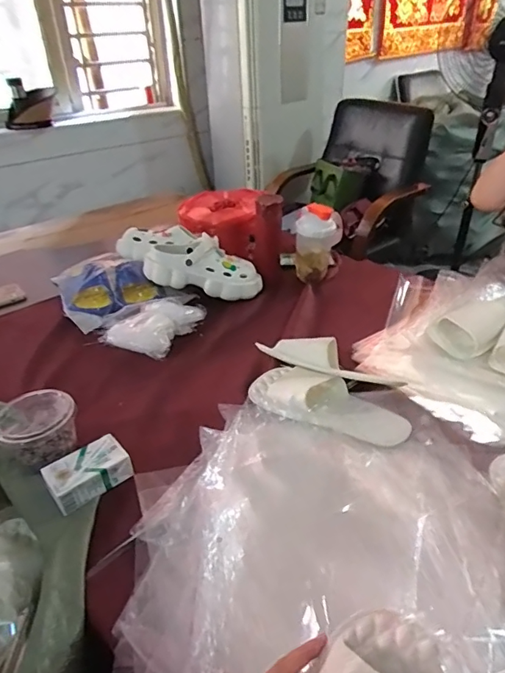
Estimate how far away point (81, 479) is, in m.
0.668
